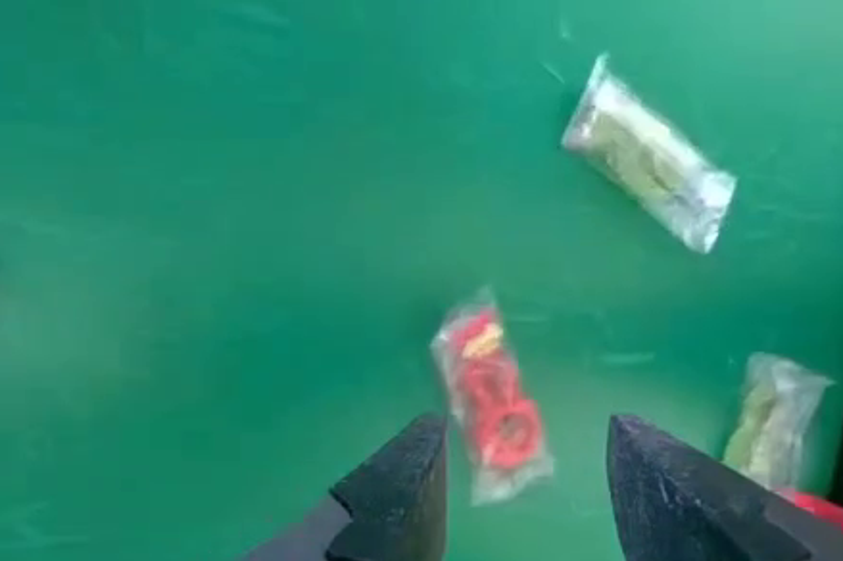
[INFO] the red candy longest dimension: 7.5 centimeters.
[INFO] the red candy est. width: 2.7 centimeters.
